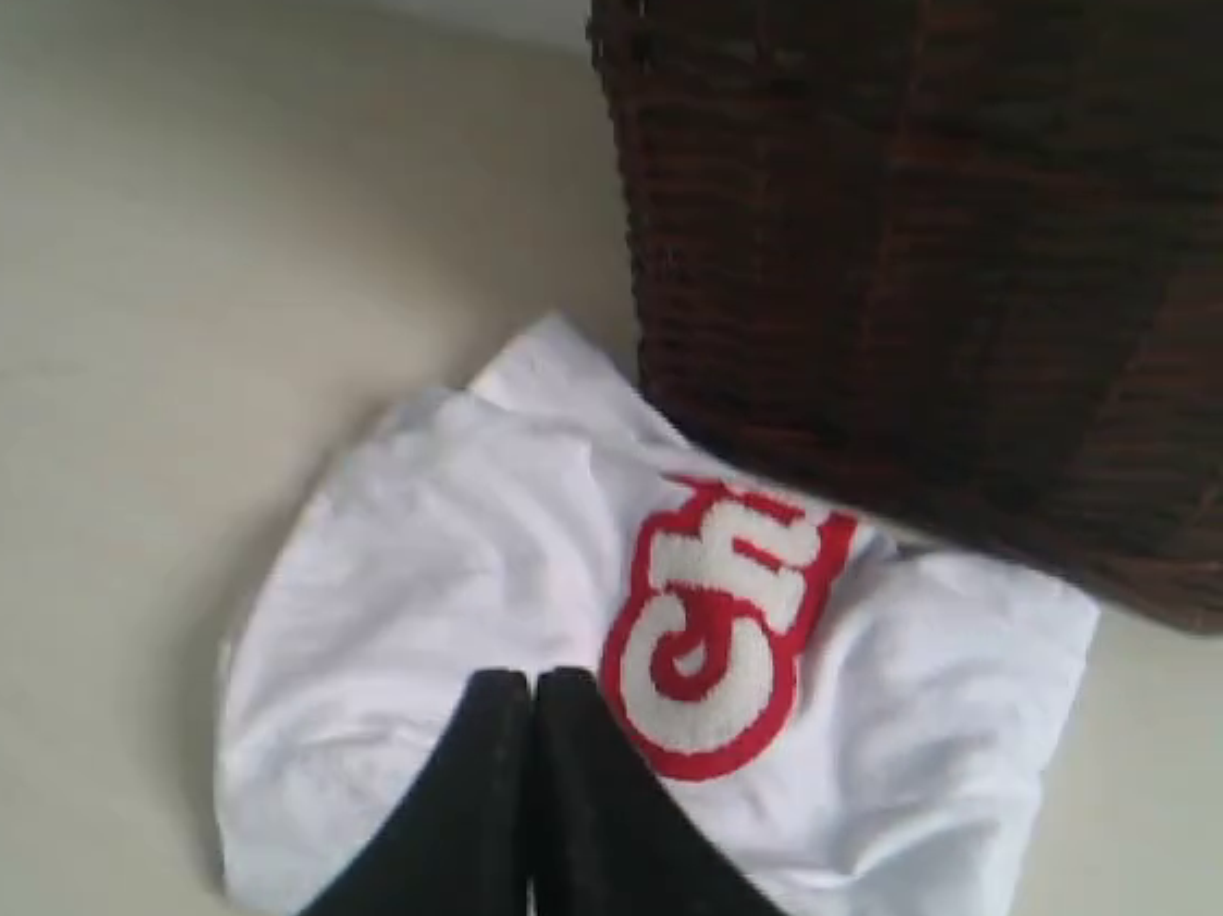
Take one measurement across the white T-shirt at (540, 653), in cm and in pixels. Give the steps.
Actual size: about 31.8 cm
Endpoints: (272, 574), (1037, 801)
Size in the image = sqrt((1037 - 272)^2 + (801 - 574)^2) = 798 px
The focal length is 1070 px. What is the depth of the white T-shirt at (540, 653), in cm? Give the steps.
Depth = focal length * actual size / size in the image = 1070 * 31.8 / 798 = 42.6 cm
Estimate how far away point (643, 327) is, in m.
0.468
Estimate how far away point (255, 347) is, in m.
0.583
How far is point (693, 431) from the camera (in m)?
0.500
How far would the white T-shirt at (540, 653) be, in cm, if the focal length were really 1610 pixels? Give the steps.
Depth = focal length * actual size / size in the image = 1610 * 31.8 / 798 = 64.2 cm
